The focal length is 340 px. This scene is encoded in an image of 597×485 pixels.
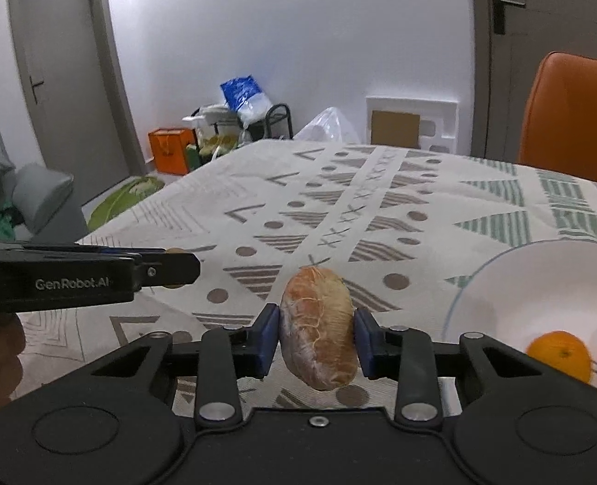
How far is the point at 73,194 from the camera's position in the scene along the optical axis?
4.476 feet

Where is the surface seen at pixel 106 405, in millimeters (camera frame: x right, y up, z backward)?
(-38, -32, -54)

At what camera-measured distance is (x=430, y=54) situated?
4.339 ft

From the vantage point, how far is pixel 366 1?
1.32m

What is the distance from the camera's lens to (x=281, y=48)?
167.8cm

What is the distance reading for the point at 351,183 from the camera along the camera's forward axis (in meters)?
0.38

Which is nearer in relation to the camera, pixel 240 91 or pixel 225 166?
pixel 225 166

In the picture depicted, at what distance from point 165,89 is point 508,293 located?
264.5 cm

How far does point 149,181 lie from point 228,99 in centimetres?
108.2

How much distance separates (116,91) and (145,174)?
2.407 ft

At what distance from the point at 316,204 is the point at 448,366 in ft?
0.92

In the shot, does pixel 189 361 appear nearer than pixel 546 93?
Yes

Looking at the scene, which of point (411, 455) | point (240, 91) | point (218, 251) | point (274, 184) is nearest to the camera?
point (411, 455)

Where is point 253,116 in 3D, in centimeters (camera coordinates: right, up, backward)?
(-24.6, 67.5, -176.5)

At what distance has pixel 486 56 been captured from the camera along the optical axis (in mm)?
1186

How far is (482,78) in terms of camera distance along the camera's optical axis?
1.25 meters

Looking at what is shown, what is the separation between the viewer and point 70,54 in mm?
1856

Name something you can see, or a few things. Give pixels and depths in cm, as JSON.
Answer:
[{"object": "white bowl", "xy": [554, 281], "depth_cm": 18.3}, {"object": "peeled orange", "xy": [319, 325], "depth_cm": 11.9}]
